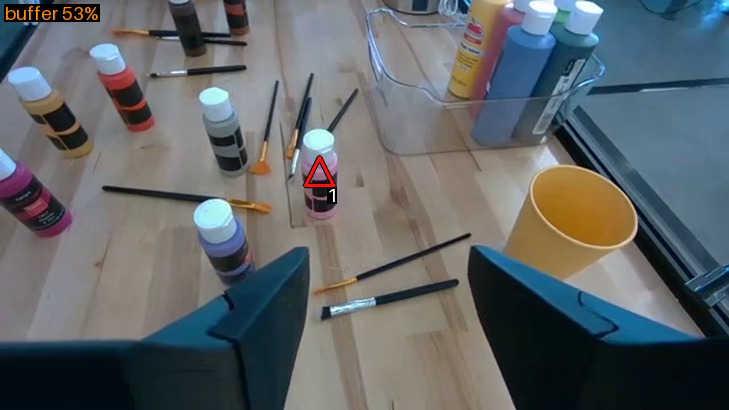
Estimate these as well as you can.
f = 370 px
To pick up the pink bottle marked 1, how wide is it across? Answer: 34 mm
